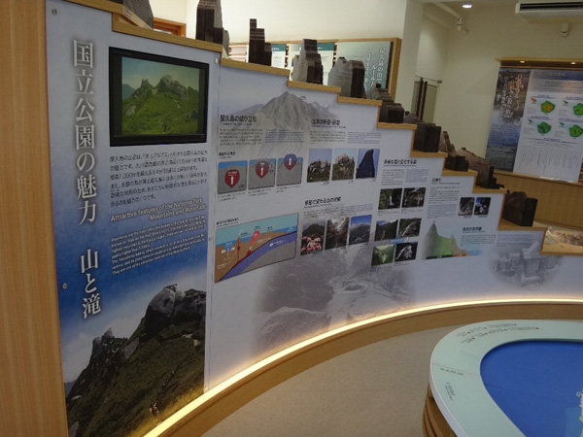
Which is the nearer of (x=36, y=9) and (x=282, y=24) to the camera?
(x=36, y=9)

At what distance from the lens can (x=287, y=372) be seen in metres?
3.23

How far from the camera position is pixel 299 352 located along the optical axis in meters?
3.28

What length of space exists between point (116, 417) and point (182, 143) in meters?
1.28

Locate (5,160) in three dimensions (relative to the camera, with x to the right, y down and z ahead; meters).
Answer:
(-0.92, -0.19, 1.50)

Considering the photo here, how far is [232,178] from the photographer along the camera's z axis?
255cm

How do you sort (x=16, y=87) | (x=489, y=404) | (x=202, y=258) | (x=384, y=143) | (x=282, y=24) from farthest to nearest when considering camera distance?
(x=282, y=24) > (x=384, y=143) > (x=202, y=258) > (x=489, y=404) > (x=16, y=87)

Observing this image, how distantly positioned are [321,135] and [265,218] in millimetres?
665

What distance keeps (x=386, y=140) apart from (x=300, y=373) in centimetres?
180

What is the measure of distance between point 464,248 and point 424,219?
0.56 meters

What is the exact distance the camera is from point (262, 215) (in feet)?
9.30

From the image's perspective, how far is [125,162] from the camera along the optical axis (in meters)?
1.93

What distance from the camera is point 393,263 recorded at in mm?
3848

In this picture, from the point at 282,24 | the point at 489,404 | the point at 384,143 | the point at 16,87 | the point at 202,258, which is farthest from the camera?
the point at 282,24

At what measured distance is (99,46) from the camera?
1721 millimetres

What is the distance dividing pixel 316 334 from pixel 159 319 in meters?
1.50

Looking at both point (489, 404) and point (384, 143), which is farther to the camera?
point (384, 143)

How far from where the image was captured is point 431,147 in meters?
3.81

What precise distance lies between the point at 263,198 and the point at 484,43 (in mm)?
7373

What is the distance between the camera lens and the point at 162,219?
2.17 meters

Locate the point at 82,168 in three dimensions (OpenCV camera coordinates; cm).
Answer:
(-79, -19, 176)

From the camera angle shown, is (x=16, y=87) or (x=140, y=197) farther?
(x=140, y=197)

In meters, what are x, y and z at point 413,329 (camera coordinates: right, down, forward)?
(1.06, 0.97, 4.10)
